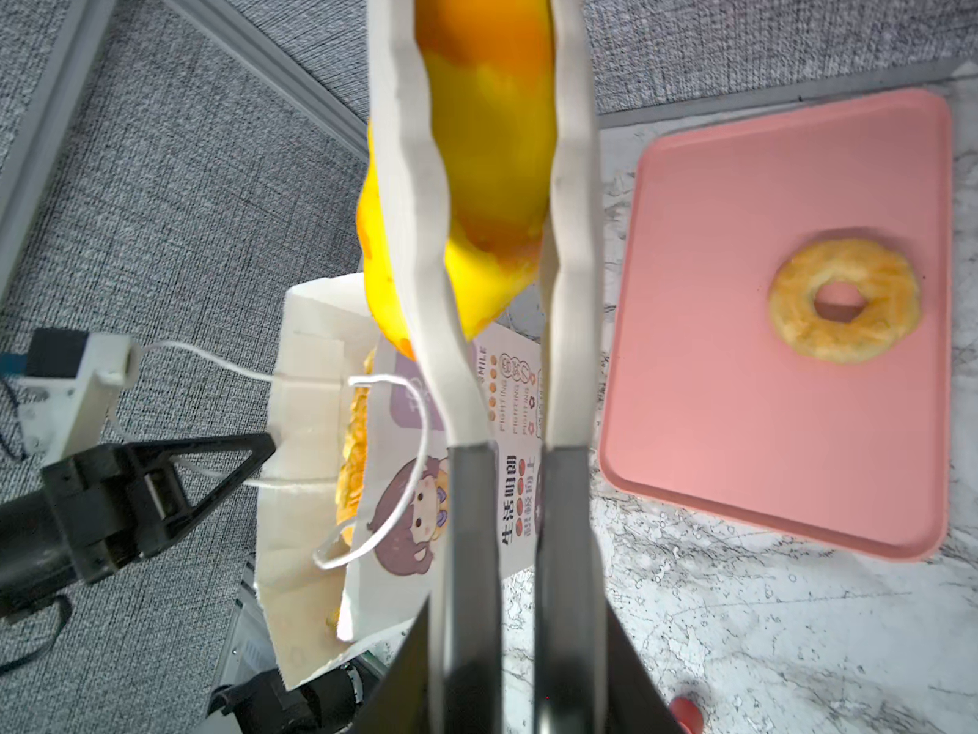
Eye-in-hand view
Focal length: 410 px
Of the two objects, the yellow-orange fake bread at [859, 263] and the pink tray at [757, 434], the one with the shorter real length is the yellow-orange fake bread.
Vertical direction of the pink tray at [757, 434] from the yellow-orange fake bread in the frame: down
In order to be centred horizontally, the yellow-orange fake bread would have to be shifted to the left.
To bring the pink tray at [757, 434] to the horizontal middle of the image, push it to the left.
